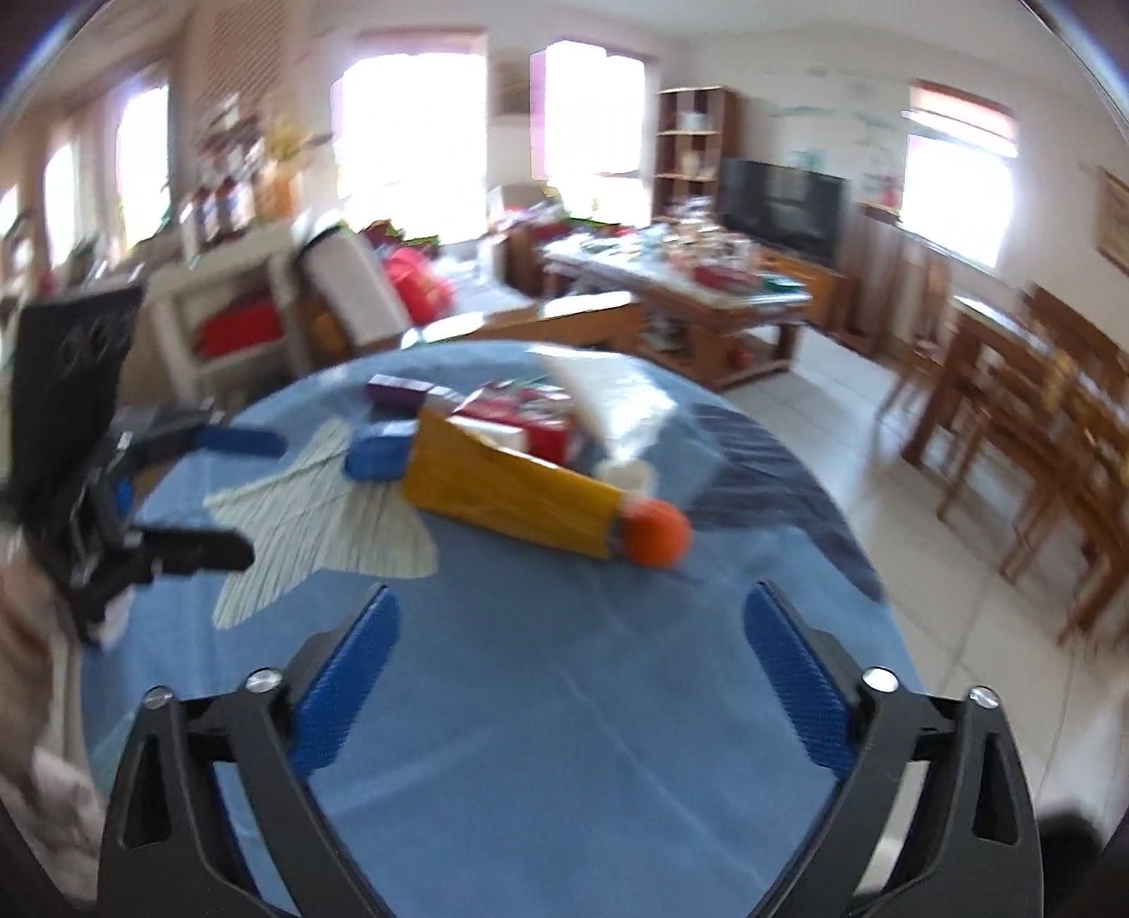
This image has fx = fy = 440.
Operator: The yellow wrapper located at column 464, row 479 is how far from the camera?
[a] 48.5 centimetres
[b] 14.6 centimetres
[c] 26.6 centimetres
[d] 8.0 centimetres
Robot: c
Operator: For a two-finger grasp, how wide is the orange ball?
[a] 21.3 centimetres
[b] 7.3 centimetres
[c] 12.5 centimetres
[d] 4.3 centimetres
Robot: d
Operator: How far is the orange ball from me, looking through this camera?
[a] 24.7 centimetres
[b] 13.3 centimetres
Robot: a
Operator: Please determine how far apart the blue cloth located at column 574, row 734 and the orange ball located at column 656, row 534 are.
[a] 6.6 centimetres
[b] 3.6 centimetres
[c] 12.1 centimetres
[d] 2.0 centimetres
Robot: c
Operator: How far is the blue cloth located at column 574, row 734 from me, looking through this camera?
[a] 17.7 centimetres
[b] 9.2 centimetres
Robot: a
